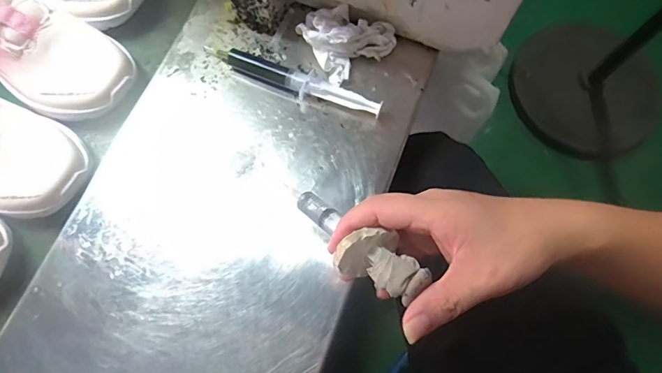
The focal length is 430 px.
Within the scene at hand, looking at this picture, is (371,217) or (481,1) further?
(481,1)

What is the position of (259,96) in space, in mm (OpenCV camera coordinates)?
(-64, -81, 389)

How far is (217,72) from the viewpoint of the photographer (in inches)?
15.50

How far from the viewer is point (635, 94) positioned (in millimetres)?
1191

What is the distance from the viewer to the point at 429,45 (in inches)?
15.76

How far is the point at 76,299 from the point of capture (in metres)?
0.333

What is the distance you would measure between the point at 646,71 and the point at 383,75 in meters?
1.109

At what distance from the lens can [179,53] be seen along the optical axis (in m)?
0.402

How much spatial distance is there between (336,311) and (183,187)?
16.4cm

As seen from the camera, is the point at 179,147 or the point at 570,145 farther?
the point at 570,145

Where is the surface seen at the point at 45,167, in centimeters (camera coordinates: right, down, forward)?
(-23.3, -1.6, 35.3)

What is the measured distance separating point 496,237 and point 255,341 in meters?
0.193

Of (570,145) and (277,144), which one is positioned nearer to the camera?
(277,144)

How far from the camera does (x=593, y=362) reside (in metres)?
0.388

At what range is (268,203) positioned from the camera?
0.361m

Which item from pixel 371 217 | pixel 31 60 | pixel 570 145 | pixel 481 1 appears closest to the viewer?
pixel 371 217

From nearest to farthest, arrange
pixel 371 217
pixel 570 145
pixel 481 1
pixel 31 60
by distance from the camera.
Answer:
pixel 371 217, pixel 481 1, pixel 31 60, pixel 570 145

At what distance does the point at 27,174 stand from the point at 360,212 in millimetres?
277

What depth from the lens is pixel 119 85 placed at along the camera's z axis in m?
0.386

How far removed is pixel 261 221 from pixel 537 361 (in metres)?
0.288

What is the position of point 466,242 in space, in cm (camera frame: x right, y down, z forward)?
(7.7, 3.2, 24.7)

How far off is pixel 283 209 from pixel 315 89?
107 mm

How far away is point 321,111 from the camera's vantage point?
386 mm
